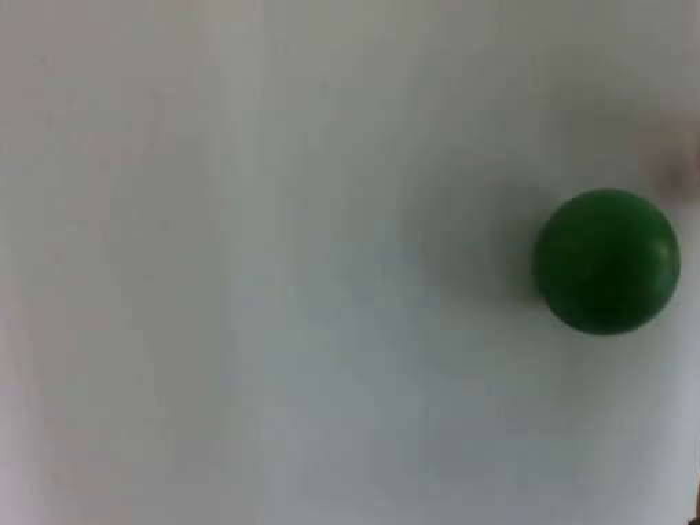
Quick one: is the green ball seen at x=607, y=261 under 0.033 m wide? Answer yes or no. no
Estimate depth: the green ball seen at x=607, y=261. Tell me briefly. The range from the camera to the green ball seen at x=607, y=261 is 25.4 cm.
